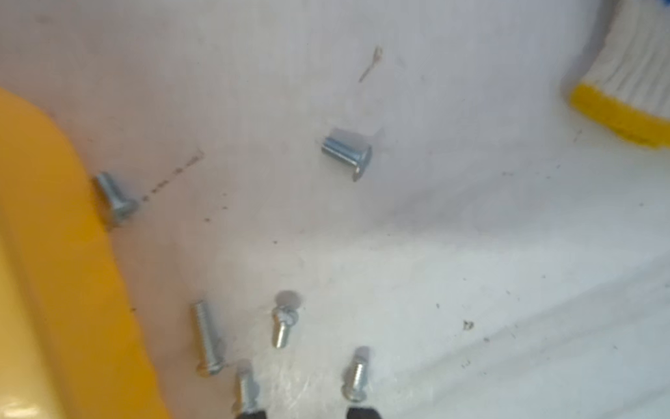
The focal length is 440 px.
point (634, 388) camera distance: 17.0 cm
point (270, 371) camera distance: 16.1 cm
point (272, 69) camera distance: 14.2 cm
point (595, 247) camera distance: 16.0 cm
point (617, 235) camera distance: 15.9 cm
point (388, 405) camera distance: 16.6 cm
